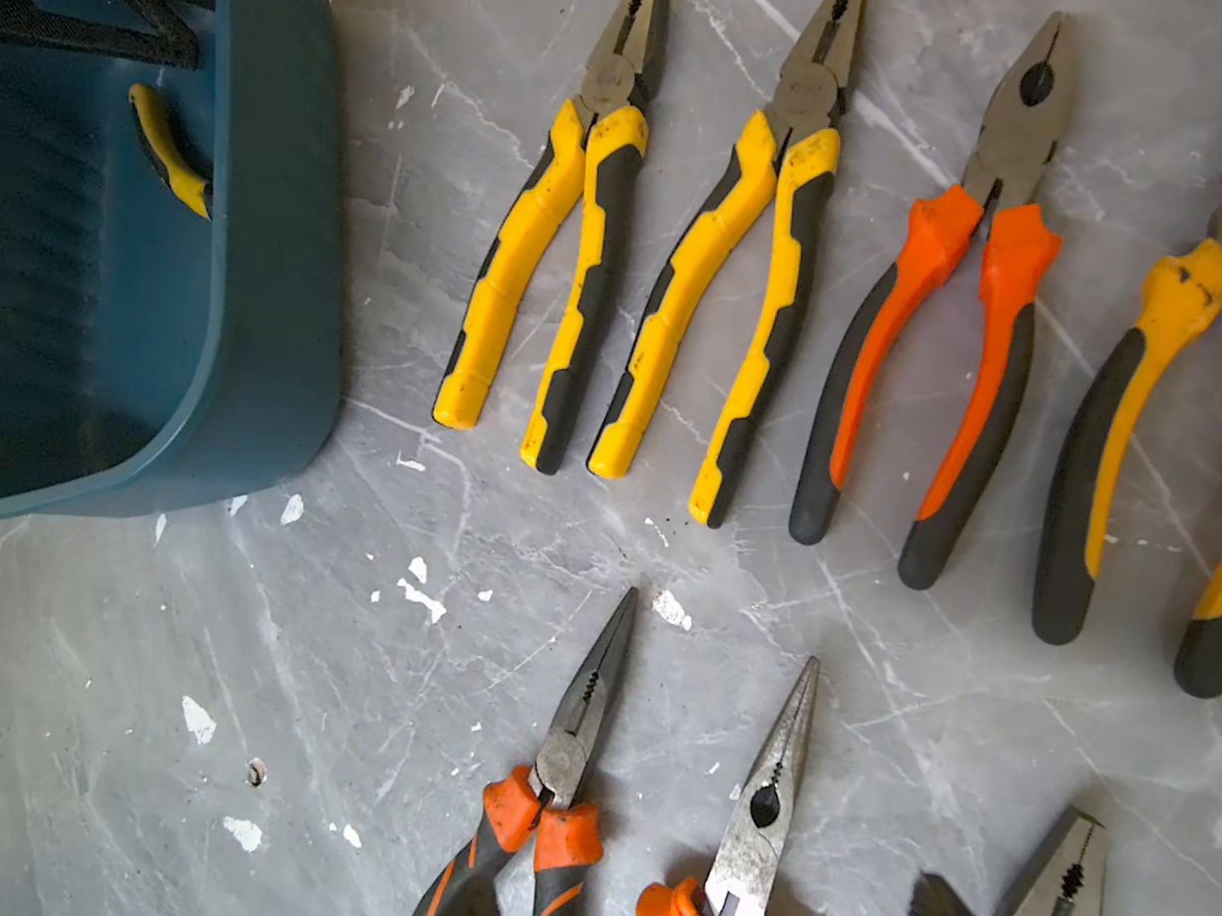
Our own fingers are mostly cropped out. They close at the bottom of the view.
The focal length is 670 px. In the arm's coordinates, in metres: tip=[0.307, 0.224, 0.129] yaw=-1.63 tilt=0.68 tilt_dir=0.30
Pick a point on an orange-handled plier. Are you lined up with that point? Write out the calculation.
Orange-handled plier: at (679, 914)
Going straight down, the gripper lands at: (793, 781)
Gap right in the picture: about -0.035 m
Gap up in the picture: about -0.037 m
Picture right, in the arm's axes = (cos(yaw), sin(yaw)) = (cos(-1.63), sin(-1.63)) = (-0.059, -0.998)
Picture up, in the arm's axes = (-sin(yaw), cos(yaw)) = (0.998, -0.059)
Move = gap right * picture right + gap up * picture up = -0.035 * (-0.059, -0.998) + (-0.037) * (0.998, -0.059) = (-0.035, 0.037) m
New position = tip + move = (0.307, 0.224) + (-0.035, 0.037) = (0.272, 0.261) m
Distance to move = sqrt((-0.035)^2 + 0.037^2) = 0.051 m
Lined up (within 0.02 m)? 0.051 >= 0.02, so no
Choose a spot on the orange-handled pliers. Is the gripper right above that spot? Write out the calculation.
Orange-handled pliers: at (1025, 119)
Going straight down, the gripper lands at: (793, 781)
Gap right in the picture: about 0.072 m
Gap up in the picture: about 0.180 m
Picture right, in the arm's axes = (cos(yaw), sin(yaw)) = (cos(-1.63), sin(-1.63)) = (-0.059, -0.998)
Picture up, in the arm's axes = (-sin(yaw), cos(yaw)) = (0.998, -0.059)
Move = gap right * picture right + gap up * picture up = 0.072 * (-0.059, -0.998) + 0.180 * (0.998, -0.059) = (0.175, -0.082) m
New position = tip + move = (0.307, 0.224) + (0.175, -0.082) = (0.482, 0.142) m
Distance to move = sqrt(0.175^2 + (-0.082)^2) = 0.193 m
Lined up (within 0.02 m)? 0.193 >= 0.02, so no
